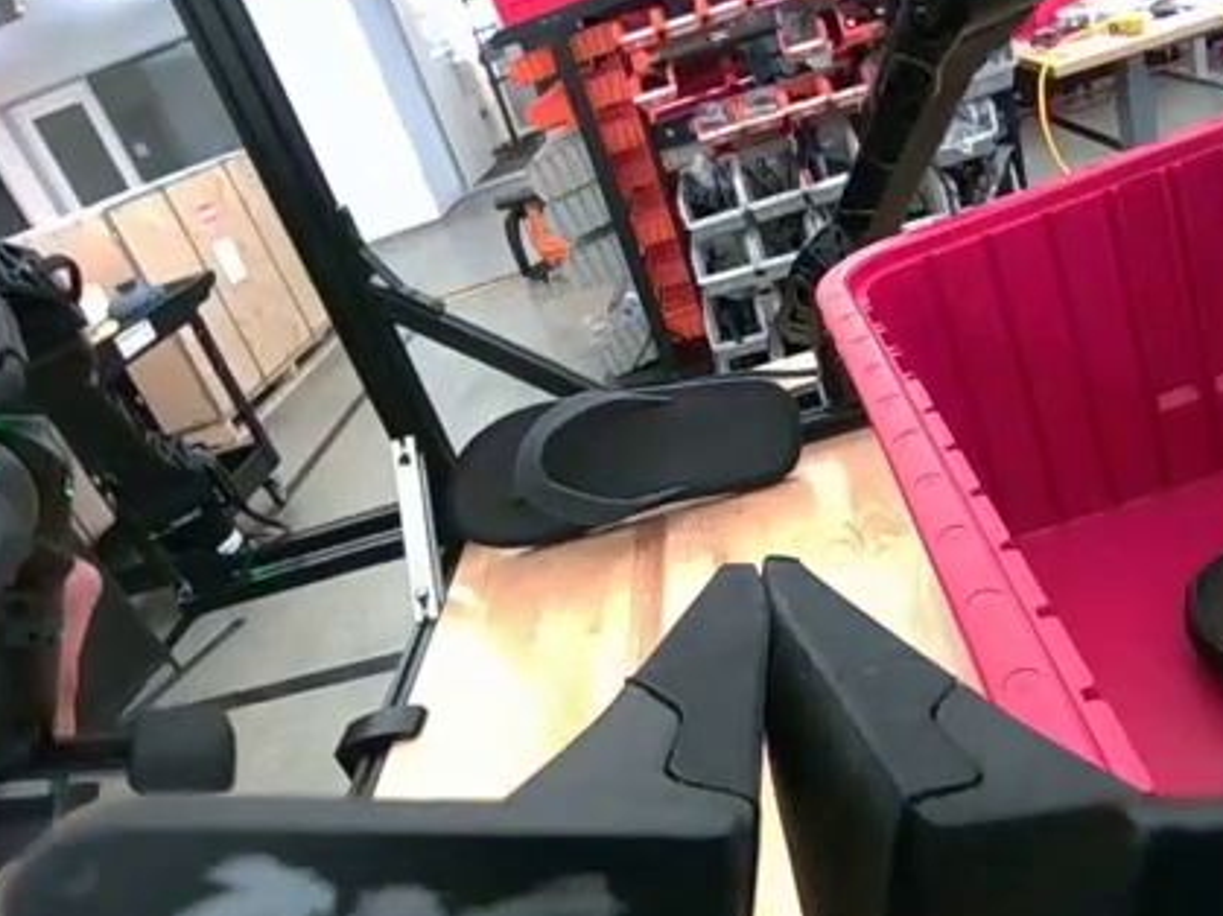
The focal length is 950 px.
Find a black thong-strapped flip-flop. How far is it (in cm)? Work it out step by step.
Location: (591, 459)
Opposite edges: (454, 499), (795, 406)
Size in pixels = √((795 − 454)² + (499 − 406)²) = 353 px
Real size ≈ 28.3 cm
Distance = focal length × real size / size in pixels = 950 × 28.3 / 353 = 76.2 cm
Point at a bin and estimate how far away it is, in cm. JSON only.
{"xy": [1189, 334], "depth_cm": 51.0}
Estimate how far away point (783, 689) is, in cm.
8.7
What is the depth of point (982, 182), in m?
2.262
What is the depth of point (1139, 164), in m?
0.471
